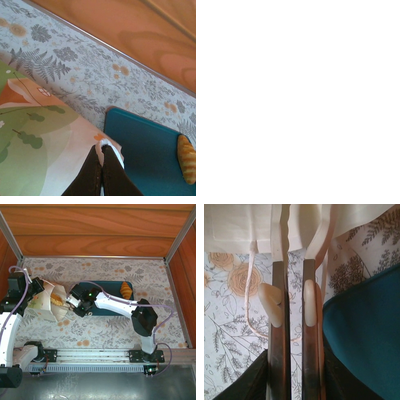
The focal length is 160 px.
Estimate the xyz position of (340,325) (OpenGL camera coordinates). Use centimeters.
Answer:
(4.3, -2.7, -18.0)

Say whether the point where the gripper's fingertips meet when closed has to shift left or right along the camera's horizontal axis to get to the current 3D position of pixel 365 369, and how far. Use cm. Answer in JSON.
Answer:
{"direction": "right", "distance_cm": 7.6}

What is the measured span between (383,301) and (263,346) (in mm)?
146

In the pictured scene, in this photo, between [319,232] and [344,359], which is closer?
[319,232]

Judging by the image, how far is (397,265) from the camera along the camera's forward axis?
17.4 cm

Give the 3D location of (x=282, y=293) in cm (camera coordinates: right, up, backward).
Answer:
(-1.1, 0.5, -8.7)

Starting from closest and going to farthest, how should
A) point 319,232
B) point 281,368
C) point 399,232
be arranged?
point 281,368 < point 319,232 < point 399,232

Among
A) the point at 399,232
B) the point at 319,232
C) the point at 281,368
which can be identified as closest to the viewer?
the point at 281,368

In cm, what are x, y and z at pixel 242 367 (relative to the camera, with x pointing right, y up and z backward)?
(-7.3, -8.0, -18.9)

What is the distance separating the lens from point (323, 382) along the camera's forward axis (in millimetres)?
77

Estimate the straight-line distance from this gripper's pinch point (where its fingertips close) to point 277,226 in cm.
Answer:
8.4

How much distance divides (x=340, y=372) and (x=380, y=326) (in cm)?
13.5

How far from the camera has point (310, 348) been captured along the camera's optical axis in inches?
3.13

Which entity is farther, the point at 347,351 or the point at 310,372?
the point at 347,351

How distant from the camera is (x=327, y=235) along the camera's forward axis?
10.2cm

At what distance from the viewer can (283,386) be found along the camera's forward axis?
0.240 feet

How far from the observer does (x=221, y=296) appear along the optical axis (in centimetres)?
18.4

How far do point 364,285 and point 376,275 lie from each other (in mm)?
16

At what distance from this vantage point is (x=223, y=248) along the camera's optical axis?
6.66 inches

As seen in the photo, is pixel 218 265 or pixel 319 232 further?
pixel 218 265

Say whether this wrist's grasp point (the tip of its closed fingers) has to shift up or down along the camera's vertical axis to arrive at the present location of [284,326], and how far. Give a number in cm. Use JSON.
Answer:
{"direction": "up", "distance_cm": 2.0}

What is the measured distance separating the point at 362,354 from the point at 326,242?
0.446 ft

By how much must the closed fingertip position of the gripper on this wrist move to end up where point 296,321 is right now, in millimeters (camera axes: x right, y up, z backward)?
(-3, 10, -89)

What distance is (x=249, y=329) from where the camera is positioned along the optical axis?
0.610 feet

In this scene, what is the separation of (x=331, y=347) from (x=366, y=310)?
0.185ft

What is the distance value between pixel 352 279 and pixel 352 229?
0.06 metres

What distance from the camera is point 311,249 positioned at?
9.8 cm
